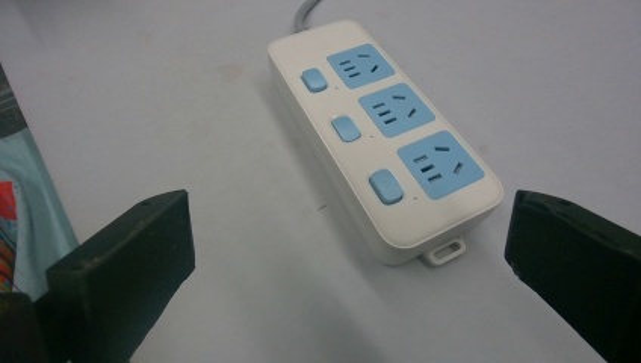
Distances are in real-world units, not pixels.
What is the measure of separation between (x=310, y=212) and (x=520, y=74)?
19.1 cm

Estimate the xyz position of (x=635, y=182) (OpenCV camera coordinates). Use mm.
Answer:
(188, 1, 194)

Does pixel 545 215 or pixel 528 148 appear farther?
pixel 528 148

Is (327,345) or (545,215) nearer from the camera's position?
(545,215)

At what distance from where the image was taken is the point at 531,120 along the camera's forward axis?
0.220 metres

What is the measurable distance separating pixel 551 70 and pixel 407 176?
0.172m

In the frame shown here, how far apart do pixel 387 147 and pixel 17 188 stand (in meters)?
0.225

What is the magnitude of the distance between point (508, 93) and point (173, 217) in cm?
24.0

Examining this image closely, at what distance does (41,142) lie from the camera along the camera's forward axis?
0.216 metres

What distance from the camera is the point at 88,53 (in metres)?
0.263

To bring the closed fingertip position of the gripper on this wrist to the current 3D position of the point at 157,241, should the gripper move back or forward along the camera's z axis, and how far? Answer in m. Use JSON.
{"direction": "back", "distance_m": 0.036}

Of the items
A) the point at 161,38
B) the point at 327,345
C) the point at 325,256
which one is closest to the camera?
the point at 327,345

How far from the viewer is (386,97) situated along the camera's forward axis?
0.193 metres

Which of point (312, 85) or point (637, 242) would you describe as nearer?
point (637, 242)

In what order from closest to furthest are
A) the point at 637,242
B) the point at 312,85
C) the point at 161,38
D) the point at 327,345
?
the point at 637,242, the point at 327,345, the point at 312,85, the point at 161,38

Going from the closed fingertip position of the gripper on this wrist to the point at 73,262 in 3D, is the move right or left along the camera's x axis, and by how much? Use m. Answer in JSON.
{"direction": "left", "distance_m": 0.054}

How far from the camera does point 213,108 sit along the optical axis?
9.04 inches

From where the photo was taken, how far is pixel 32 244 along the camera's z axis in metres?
0.183

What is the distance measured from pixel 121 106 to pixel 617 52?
0.375 metres

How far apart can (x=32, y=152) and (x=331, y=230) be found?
0.689 ft

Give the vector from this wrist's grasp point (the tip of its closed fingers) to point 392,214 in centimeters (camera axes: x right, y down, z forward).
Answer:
(2.5, 0.9, 4.2)

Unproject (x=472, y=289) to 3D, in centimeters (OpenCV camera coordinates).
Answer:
(7.6, 5.4, 16.4)

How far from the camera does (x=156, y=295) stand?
7.7 centimetres

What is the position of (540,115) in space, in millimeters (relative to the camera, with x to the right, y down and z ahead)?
(150, -44, 222)

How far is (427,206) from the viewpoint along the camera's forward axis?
0.512 feet

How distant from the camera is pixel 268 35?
10.67 inches

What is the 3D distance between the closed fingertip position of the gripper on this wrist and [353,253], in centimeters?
7.0
